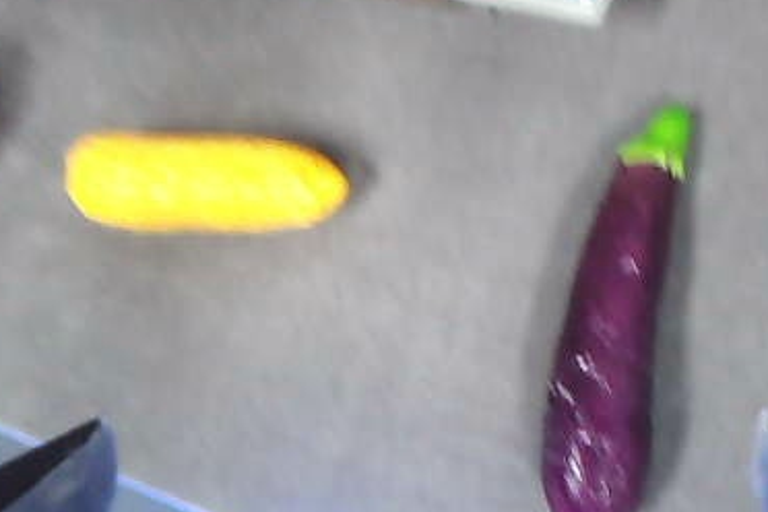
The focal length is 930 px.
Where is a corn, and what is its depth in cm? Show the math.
Pixel: (139, 182)
Opposite edges: (67, 180), (347, 186)
Size in pixels = sqrt((347 - 67)^2 + (186 - 180)^2) = 280 px
True size: about 12.8 cm
Depth = focal length * true size / size in pixels = 930 * 12.8 / 280 = 42.5 cm
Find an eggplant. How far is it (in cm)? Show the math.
Pixel: (599, 401)
Opposite edges: (569, 312), (655, 323)
Size in pixels = sqrt((655 - 569)^2 + (323 - 312)^2) = 87 px
True size: about 3.1 cm
Depth = focal length * true size / size in pixels = 930 * 3.1 / 87 = 33.1 cm
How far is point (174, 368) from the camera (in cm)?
43.3
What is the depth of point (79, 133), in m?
0.472
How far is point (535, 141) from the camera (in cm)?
39.9
